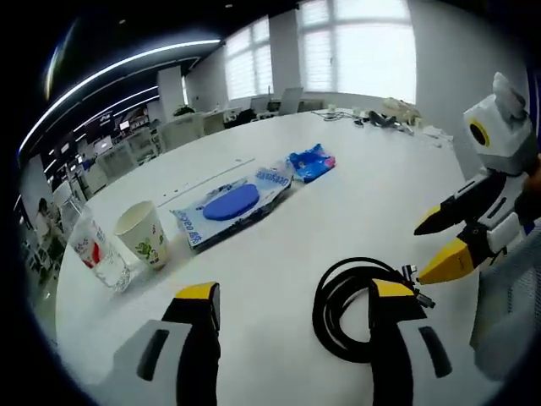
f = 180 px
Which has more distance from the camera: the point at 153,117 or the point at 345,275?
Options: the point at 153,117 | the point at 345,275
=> the point at 153,117
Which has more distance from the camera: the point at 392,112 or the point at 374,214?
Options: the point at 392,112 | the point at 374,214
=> the point at 392,112
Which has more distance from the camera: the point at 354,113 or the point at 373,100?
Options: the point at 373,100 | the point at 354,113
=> the point at 373,100
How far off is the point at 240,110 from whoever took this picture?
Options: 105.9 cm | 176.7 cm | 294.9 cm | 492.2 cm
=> 294.9 cm
